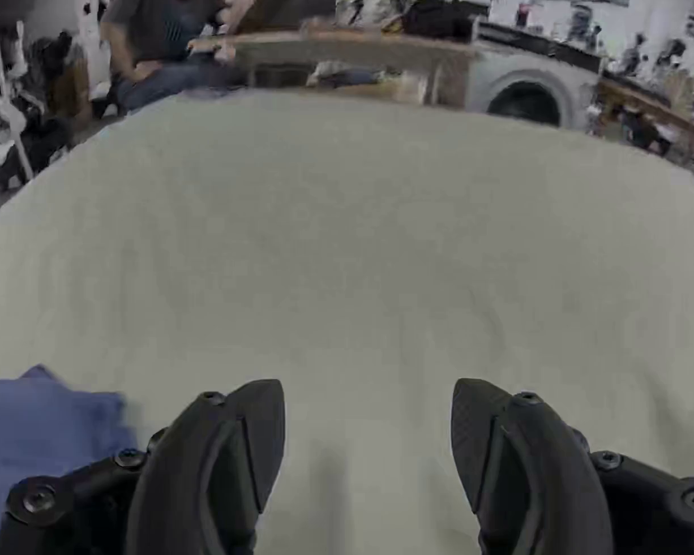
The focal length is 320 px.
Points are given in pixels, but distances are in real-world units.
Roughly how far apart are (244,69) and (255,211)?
114.0cm

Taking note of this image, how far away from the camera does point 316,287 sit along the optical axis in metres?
0.30

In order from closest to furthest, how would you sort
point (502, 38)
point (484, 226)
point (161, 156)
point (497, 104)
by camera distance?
point (484, 226), point (161, 156), point (502, 38), point (497, 104)

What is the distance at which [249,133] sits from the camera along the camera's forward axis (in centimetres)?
58.5

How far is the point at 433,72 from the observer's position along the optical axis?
108.7 centimetres

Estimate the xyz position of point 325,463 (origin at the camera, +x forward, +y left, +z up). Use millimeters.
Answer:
(200, 16, -128)

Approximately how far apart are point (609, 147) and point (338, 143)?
0.89m

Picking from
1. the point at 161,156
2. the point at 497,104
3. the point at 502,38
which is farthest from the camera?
the point at 497,104

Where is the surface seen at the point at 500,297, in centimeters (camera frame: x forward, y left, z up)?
(30.4, -15.5, -2.3)

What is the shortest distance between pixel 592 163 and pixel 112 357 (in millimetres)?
961

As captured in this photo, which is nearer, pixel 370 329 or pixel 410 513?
pixel 410 513

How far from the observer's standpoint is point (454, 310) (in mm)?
291

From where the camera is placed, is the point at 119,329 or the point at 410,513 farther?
the point at 119,329

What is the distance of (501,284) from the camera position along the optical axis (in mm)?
316

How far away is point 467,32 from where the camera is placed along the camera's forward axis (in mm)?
886

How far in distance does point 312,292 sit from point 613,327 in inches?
12.80

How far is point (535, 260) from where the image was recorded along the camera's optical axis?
34.4cm

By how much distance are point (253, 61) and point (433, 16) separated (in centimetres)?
75.4

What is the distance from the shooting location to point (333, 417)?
0.22m

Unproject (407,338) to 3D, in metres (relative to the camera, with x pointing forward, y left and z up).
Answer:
(0.270, -0.051, -0.053)

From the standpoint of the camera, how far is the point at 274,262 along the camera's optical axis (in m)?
0.32

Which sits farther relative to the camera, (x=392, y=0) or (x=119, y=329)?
(x=392, y=0)

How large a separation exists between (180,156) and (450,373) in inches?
21.08
